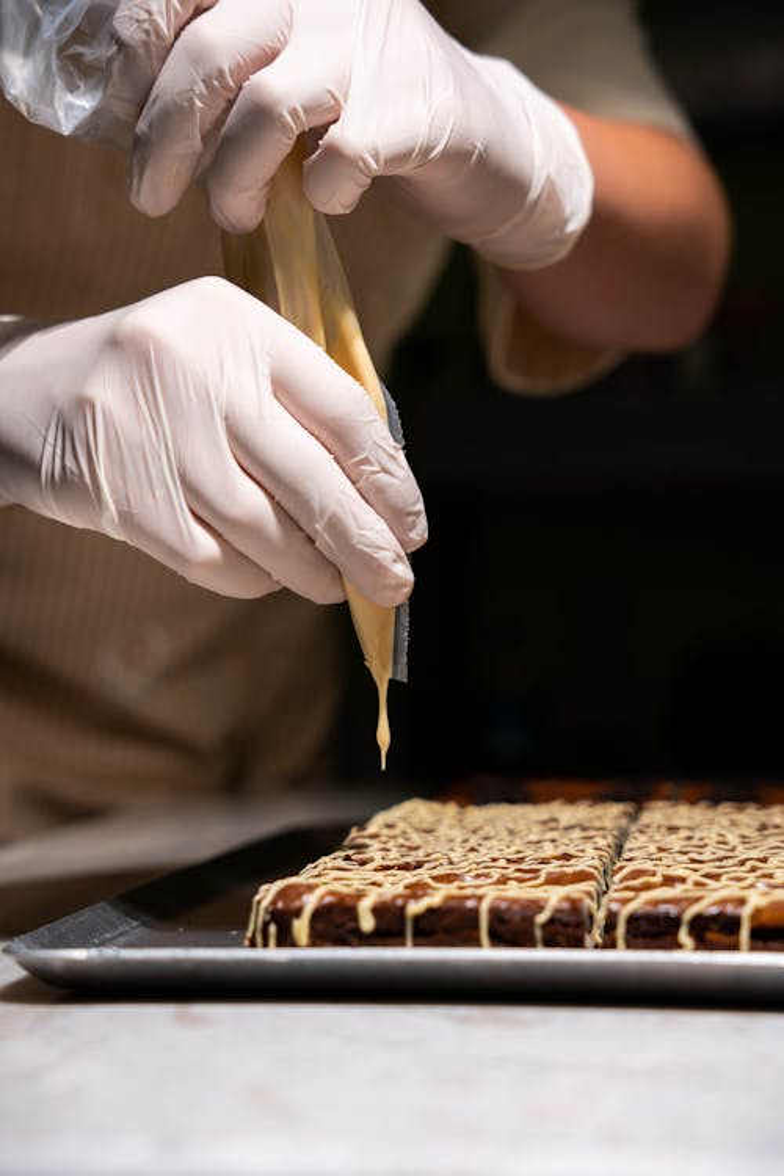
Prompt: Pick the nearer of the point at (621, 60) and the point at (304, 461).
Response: The point at (304, 461)

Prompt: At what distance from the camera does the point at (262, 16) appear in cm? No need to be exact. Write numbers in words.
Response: Seventy-seven centimetres

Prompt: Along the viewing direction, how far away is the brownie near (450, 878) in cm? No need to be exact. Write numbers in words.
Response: Seventy-four centimetres

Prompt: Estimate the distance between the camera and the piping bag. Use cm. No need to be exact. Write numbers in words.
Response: Eighty centimetres

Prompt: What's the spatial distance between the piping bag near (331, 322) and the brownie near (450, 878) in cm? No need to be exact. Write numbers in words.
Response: Twenty-one centimetres

